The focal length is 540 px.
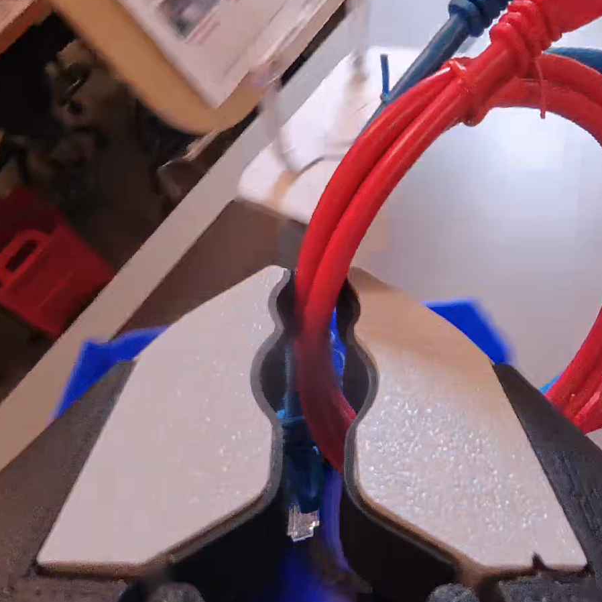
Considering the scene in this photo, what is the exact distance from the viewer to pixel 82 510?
0.07m

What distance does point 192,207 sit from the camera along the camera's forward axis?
1.994 feet

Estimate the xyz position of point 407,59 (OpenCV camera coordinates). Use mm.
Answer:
(116, -257, 578)

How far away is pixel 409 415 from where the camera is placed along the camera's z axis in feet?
0.27

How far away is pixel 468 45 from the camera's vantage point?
0.55 m

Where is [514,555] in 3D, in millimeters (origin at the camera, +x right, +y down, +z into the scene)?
(26, 30, 63)

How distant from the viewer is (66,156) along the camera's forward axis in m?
2.29

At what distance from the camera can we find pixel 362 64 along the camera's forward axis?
573mm

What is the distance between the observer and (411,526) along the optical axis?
2.63 inches

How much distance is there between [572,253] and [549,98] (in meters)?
0.31

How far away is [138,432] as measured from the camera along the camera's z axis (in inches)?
3.20

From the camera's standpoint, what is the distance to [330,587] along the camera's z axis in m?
0.32

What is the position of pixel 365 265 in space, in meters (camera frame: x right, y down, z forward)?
(0.057, -0.030, 0.462)
